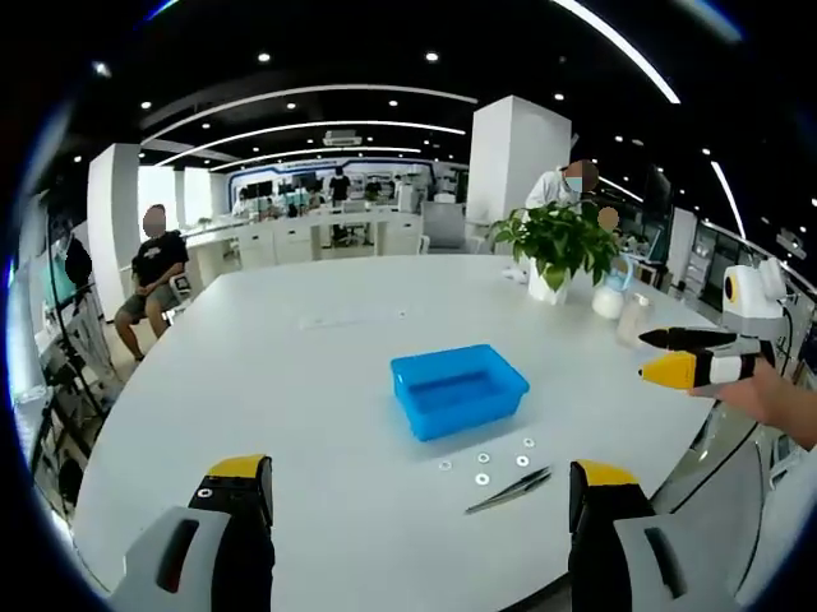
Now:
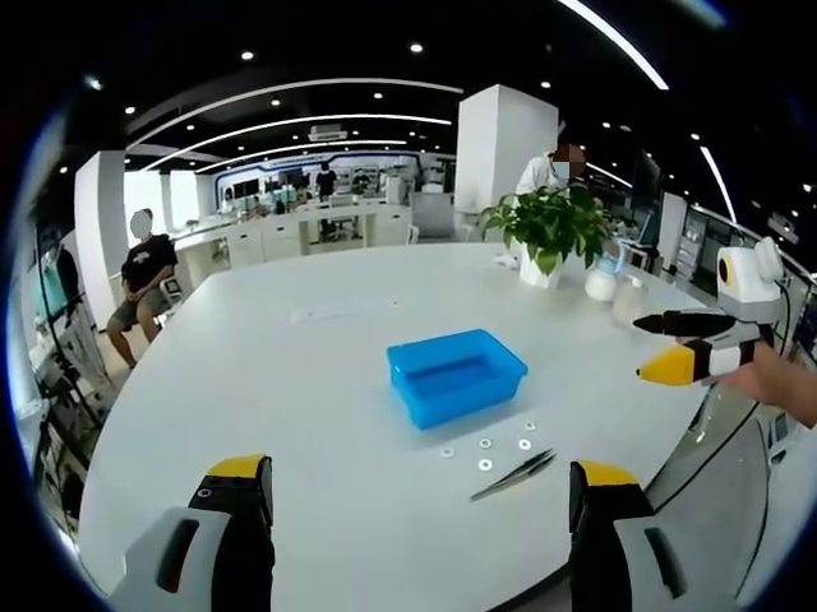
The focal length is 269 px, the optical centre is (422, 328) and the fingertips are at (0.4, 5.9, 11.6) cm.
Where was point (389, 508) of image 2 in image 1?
[388, 515]
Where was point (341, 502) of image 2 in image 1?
[341, 507]
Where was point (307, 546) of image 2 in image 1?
[306, 545]
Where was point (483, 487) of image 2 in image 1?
[479, 501]
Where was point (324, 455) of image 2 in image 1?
[327, 461]
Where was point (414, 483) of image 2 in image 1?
[412, 493]
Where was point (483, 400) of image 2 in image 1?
[483, 416]
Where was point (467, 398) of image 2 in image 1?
[468, 413]
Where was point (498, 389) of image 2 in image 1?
[499, 405]
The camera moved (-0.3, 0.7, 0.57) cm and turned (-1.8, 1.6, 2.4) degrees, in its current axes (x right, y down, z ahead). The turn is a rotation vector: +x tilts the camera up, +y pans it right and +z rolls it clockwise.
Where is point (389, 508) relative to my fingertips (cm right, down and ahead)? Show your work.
Match in image 1: (388, 515)
Lens distortion: too large to triangulate
Depth ≈ 22.8 cm
Right of the camera ≈ -3.3 cm
Down from the camera ≈ 18.2 cm
From the fingertips = (right, down, depth) − fingertips = (-3.3, 18.2, 22.8) − (0.4, 5.9, 11.6) = (-3.7, 12.3, 11.2) cm
Between the fingers? no
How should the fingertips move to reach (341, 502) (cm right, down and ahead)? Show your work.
Match in image 1: (341, 507)
Lens distortion: too large to triangulate
Depth ≈ 22.8 cm
Right of the camera ≈ -8.5 cm
Down from the camera ≈ 18.1 cm
From the fingertips = (right, down, depth) − fingertips = (-8.5, 18.1, 22.8) − (0.4, 5.9, 11.6) = (-8.9, 12.2, 11.2) cm
Between the fingers? no
